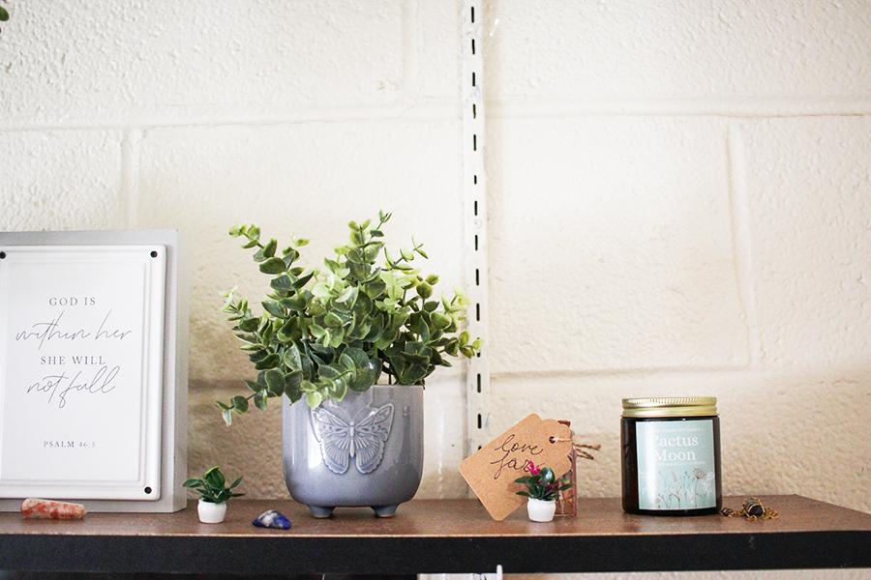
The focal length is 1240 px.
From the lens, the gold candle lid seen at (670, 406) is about 93.3 cm away.
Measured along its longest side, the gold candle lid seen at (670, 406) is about 7.0 cm.
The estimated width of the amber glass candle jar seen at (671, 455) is 7.2 cm.
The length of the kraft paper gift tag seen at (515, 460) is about 8.6 cm.
